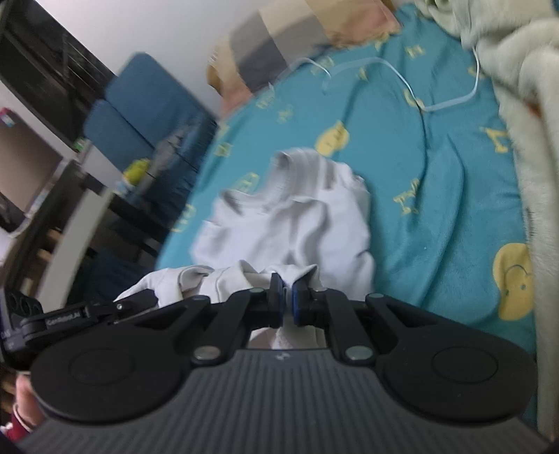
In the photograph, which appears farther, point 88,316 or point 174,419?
point 88,316

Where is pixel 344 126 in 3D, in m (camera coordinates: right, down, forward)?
(0.106, -0.159, 0.427)

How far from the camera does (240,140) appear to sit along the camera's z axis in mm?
671

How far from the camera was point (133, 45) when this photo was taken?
3.124 ft

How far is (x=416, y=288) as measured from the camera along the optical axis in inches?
8.21

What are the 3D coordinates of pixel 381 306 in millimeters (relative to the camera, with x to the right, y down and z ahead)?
(33, 30, 81)

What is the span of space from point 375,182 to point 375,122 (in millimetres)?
135

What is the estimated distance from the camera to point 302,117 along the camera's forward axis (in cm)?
53.2

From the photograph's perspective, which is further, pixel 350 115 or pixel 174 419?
pixel 350 115

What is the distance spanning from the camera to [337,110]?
0.465m

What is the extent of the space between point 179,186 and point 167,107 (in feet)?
1.580

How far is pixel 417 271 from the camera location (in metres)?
0.218

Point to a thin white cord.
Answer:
[402, 77]

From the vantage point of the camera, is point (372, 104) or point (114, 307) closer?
point (114, 307)

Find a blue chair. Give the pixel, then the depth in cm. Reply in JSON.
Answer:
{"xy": [140, 115], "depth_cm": 119.3}

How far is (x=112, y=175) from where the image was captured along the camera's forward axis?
1.537m

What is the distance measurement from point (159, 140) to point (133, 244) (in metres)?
0.637

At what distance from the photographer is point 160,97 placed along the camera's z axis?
3.785 feet

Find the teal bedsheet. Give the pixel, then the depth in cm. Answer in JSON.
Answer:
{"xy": [437, 196], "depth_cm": 25.6}

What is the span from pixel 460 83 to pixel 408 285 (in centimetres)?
34.6
